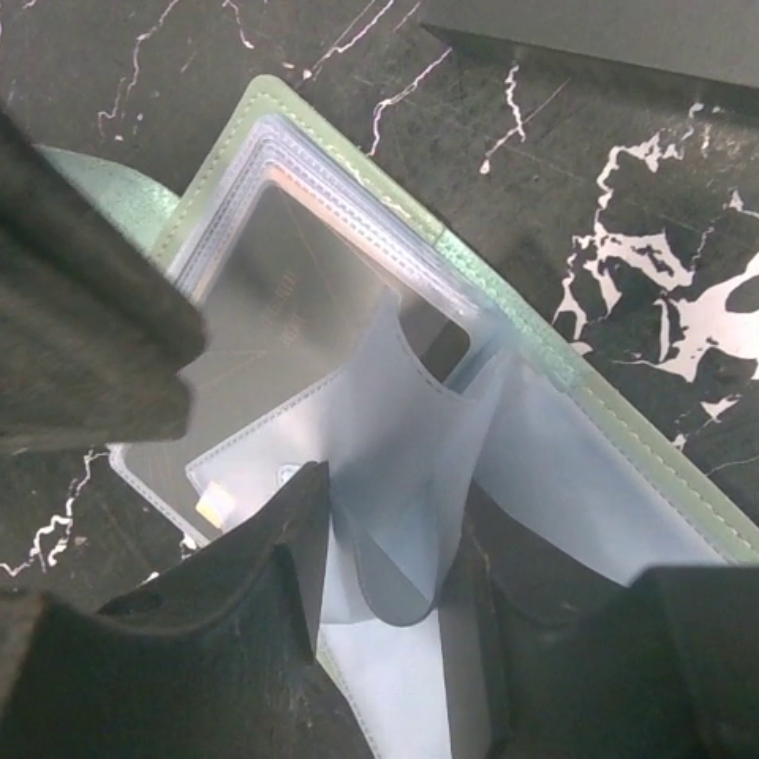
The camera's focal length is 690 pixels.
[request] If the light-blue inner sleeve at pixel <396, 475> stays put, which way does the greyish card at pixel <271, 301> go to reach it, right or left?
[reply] right
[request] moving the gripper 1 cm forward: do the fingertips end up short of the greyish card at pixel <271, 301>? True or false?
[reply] True.
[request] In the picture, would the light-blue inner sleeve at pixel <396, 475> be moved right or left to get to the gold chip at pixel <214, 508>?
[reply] left
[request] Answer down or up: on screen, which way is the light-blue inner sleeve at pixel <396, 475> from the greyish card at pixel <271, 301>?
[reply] down
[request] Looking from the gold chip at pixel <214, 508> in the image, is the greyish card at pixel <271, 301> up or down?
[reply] up
